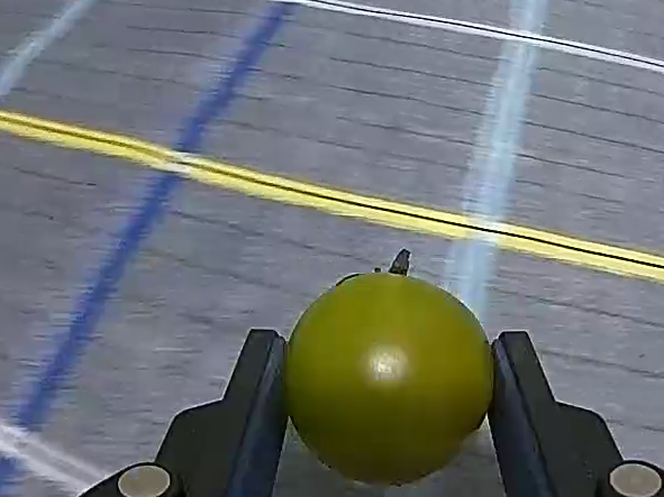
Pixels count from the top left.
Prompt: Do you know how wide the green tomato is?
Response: 3.4 centimeters

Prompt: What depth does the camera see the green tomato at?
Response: 9.9 centimeters

